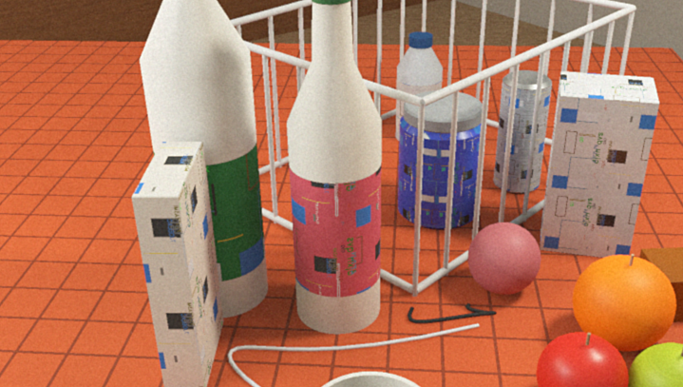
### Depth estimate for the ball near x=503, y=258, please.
68.6 centimeters, roughly.

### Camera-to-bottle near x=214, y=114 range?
It's 60.9 centimeters away.

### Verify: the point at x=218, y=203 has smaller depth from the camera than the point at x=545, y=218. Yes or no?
Yes.

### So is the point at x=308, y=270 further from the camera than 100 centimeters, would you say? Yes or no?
No.

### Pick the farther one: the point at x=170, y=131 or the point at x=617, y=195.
Looks like the point at x=617, y=195.

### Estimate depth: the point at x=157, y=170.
The camera is 56.6 centimeters from the point at x=157, y=170.

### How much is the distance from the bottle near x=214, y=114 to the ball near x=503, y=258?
roughly 28.3 centimeters

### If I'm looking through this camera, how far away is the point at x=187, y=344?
I'd say 59.4 centimeters.

